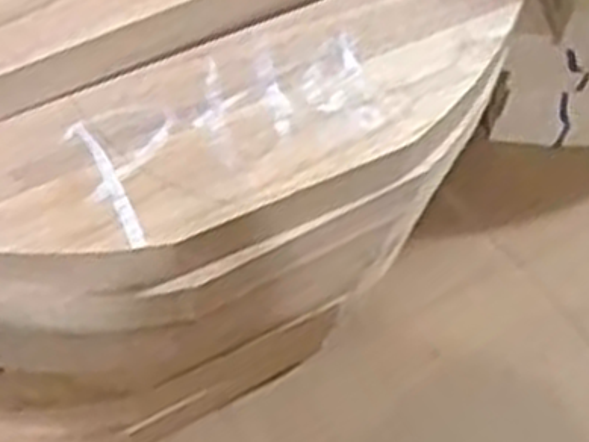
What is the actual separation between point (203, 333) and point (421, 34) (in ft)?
0.597

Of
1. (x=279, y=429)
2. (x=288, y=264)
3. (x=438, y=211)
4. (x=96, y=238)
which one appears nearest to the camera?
(x=96, y=238)

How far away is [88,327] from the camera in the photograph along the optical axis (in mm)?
535

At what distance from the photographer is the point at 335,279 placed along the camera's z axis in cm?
62.0

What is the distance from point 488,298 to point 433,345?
0.164ft

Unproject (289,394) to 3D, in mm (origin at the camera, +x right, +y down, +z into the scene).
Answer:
(-3, 96, 668)

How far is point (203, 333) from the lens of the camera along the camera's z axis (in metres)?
0.572

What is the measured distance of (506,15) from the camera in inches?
23.78

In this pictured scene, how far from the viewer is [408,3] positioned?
0.602 metres

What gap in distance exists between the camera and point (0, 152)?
0.526 metres

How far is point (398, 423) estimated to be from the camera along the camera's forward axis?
2.168ft

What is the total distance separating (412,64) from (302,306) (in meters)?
0.139

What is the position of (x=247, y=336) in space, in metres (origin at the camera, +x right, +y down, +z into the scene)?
(-0.024, 0.059, 0.609)

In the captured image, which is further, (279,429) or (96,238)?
(279,429)

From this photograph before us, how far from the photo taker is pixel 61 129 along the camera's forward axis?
1.746 ft

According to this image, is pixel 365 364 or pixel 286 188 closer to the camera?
pixel 286 188

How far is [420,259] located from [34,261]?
0.286 metres

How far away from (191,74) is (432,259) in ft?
0.737

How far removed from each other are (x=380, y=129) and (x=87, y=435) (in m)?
0.220

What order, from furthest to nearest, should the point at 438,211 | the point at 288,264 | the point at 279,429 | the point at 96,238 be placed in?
the point at 438,211 > the point at 279,429 > the point at 288,264 > the point at 96,238

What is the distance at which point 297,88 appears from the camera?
56.2 cm

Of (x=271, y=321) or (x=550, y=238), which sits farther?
(x=550, y=238)

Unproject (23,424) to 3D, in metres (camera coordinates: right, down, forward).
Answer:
(-0.139, 0.105, 0.599)
